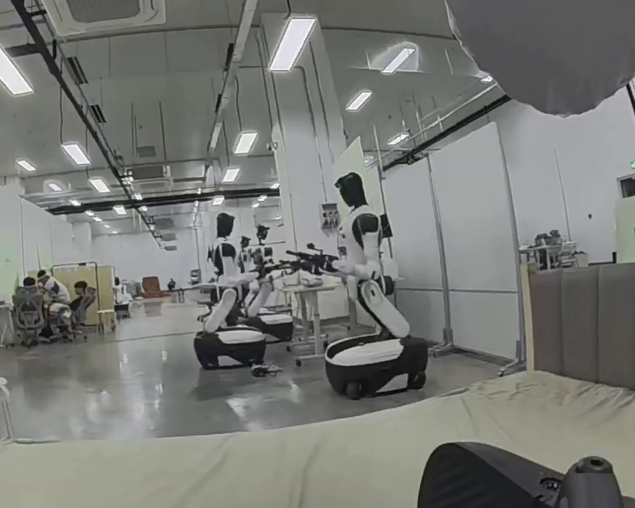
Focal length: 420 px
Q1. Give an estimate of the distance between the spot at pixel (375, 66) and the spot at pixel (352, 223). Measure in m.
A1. 6.6

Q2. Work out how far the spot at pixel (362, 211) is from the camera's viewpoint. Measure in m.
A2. 3.0

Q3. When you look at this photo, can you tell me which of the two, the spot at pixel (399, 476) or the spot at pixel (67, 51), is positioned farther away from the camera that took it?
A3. spot at pixel (67, 51)

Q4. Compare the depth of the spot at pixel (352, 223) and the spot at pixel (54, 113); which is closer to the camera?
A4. spot at pixel (352, 223)

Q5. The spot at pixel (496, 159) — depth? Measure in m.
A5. 3.0

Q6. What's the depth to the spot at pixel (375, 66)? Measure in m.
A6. 8.3

